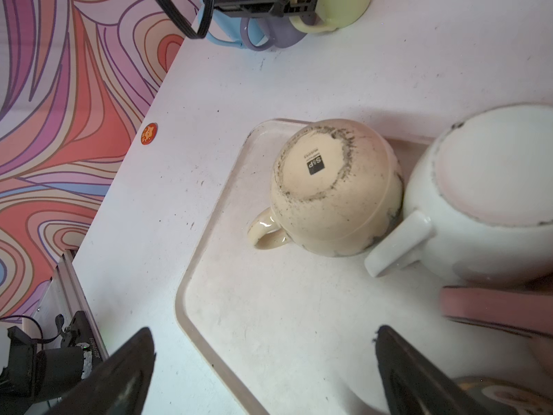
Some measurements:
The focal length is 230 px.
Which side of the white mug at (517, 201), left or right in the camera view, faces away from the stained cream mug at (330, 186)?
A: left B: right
B: right
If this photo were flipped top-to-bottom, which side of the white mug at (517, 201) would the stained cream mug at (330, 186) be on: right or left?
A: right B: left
B: left
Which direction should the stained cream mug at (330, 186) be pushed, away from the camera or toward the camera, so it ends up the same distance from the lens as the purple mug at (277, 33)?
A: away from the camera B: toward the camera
A: away from the camera
